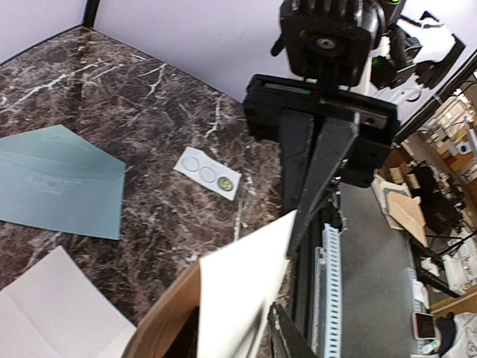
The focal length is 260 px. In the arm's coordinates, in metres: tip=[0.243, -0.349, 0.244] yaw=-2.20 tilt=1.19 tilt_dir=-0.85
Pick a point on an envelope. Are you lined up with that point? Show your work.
Envelope: at (62, 186)
Going straight down, the gripper lands at: (238, 315)
Error right in the image ≈ -0.154 m
Error up in the image ≈ 0.175 m
Image right, in the arm's axes = (cos(yaw), sin(yaw)) = (cos(-2.20), sin(-2.20)) = (-0.589, -0.808)
Image up, in the arm's axes = (-sin(yaw), cos(yaw)) = (0.808, -0.589)
Move = error right × image right + error up × image up = -0.154 × (-0.589, -0.808) + 0.175 × (0.808, -0.589) = (0.232, 0.021) m
Target = tip + move = (0.243, -0.349) + (0.232, 0.021) = (0.475, -0.328) m
Distance to move = √(0.232² + 0.021²) = 0.233 m
Lined up (within 0.02 m)? 0.233 ≥ 0.02, so no
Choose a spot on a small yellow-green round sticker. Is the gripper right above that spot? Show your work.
Small yellow-green round sticker: at (226, 184)
Going straight down, the gripper lands at: (238, 315)
Error right in the image ≈ 0.102 m (measured in the arm's xy plane; from this camera angle, the point appears left of the landing spot)
Error up in the image ≈ 0.278 m
Image right, in the arm's axes = (cos(yaw), sin(yaw)) = (cos(-2.20), sin(-2.20)) = (-0.589, -0.808)
Image up, in the arm's axes = (-sin(yaw), cos(yaw)) = (0.808, -0.589)
Move = error right × image right + error up × image up = 0.102 × (-0.589, -0.808) + 0.278 × (0.808, -0.589) = (0.165, -0.246) m
Target = tip + move = (0.243, -0.349) + (0.165, -0.246) = (0.408, -0.595) m
Distance to move = √(0.165² + (-0.246)²) = 0.296 m
Lined up (within 0.02 m)? 0.296 ≥ 0.02, so no
